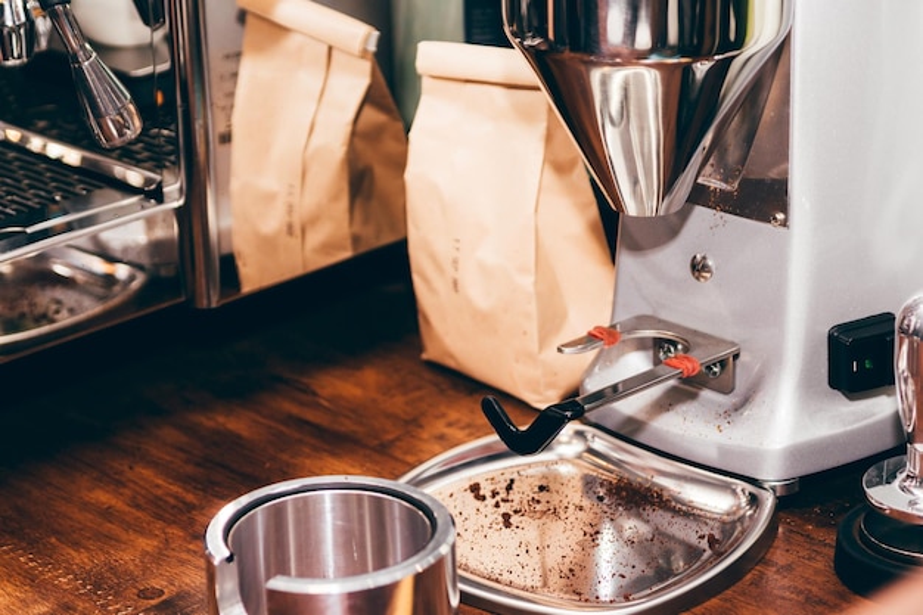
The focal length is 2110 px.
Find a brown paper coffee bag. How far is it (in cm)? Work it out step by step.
Location: (502, 224)
Edges: (466, 44), (534, 404)
Apparent size = √((534 − 466)² + (404 − 44)²) = 366 px
Physical size ≈ 23.5 cm
Depth = focal length × physical size / apparent size = 2110 × 23.5 / 366 = 135.5 cm
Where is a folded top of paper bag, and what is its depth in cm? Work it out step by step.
Location: (475, 64)
Edges: (418, 55), (537, 77)
Apparent size = √((537 − 418)² + (77 − 55)²) = 121 px
Physical size ≈ 7.7 cm
Depth = focal length × physical size / apparent size = 2110 × 7.7 / 121 = 134.3 cm
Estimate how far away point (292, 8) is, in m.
1.352
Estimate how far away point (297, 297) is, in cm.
154.7
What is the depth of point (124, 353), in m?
1.469
